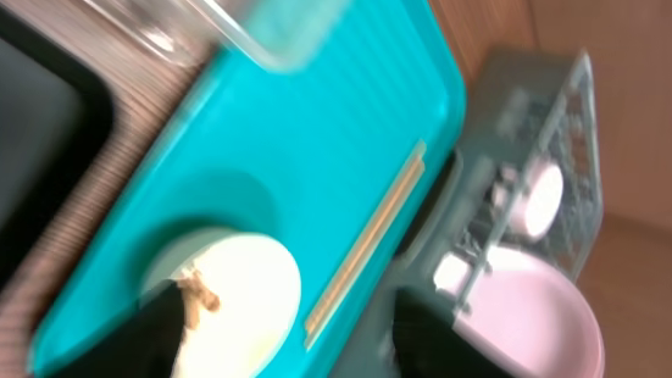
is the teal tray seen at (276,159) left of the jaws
Yes.
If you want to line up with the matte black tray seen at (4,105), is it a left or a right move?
left
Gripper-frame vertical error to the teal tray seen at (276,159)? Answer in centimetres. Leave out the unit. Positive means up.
-7
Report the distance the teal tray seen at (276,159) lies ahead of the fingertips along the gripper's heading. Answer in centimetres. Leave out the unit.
21
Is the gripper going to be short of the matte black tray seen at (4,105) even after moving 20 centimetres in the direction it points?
No.
